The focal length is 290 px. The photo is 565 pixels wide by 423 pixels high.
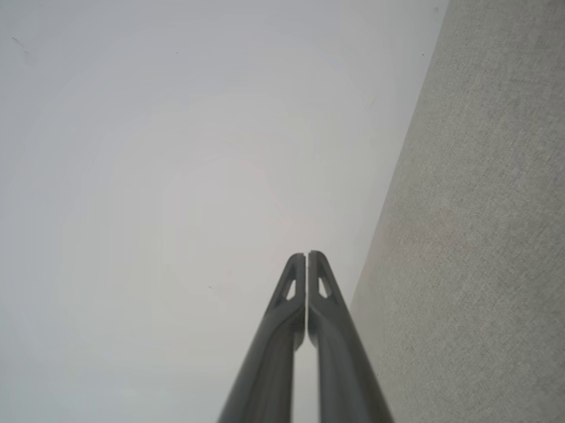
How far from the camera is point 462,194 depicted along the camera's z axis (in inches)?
8.68

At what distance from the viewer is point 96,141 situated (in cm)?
51.4

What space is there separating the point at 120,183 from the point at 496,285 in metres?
0.581

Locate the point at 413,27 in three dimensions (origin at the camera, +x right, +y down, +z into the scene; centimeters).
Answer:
(21.8, -30.7, 46.2)

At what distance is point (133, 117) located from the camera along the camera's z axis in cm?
50.0

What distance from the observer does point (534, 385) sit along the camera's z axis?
0.470 ft

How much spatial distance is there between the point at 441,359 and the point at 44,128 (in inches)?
25.55

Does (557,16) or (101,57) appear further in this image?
(101,57)

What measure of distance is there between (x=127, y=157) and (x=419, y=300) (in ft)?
1.688

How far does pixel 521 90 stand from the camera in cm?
17.2

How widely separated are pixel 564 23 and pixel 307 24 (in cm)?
38.4

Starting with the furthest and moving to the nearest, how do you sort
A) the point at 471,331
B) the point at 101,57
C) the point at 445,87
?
the point at 101,57 > the point at 445,87 > the point at 471,331

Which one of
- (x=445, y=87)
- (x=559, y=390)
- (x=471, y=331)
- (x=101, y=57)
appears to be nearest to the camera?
(x=559, y=390)

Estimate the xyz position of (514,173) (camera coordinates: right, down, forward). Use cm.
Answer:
(14.5, -2.4, 17.0)

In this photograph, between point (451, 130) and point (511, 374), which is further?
point (451, 130)

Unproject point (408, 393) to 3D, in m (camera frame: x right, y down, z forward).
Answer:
(0.122, 0.178, 0.271)

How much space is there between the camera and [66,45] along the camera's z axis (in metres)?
0.441

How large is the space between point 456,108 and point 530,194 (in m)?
0.123

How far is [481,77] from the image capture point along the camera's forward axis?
0.216 meters

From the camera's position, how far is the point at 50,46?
17.34 inches

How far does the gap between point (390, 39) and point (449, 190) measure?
350 mm

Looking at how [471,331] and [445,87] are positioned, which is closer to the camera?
[471,331]

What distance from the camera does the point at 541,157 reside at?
5.98 inches
